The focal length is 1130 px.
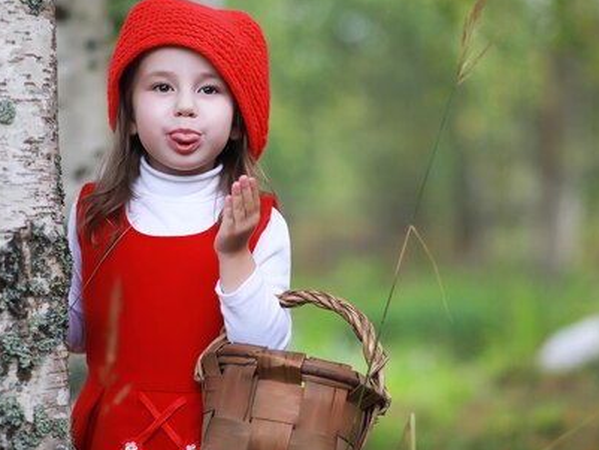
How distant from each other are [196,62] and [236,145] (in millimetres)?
238

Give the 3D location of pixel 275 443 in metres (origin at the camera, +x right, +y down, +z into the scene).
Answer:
(-0.04, 0.39, 2.04)

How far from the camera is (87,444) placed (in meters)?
2.33

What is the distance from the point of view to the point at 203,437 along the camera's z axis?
6.92ft

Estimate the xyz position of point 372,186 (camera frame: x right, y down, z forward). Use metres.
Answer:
(1.87, -0.99, 28.82)

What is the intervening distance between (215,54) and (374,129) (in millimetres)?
23288

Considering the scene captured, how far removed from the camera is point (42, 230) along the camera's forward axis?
6.71ft

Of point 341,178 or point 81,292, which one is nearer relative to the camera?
point 81,292

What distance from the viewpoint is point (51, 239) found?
206cm

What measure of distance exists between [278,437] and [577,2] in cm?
721

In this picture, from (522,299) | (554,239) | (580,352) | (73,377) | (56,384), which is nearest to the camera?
(56,384)

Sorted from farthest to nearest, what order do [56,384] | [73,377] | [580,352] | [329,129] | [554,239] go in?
[329,129]
[554,239]
[580,352]
[73,377]
[56,384]

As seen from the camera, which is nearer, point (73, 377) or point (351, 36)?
point (73, 377)

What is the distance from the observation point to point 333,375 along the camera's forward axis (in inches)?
81.3

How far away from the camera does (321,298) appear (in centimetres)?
215

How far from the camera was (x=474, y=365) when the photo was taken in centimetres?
1089

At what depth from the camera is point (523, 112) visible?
22.3m

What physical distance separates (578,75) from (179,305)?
698 inches

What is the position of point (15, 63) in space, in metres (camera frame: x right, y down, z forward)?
(-0.50, -0.28, 2.01)

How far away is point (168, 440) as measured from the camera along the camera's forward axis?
2.24 metres

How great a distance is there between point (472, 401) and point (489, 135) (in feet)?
56.7

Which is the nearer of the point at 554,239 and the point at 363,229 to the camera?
the point at 554,239

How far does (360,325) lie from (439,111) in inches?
779
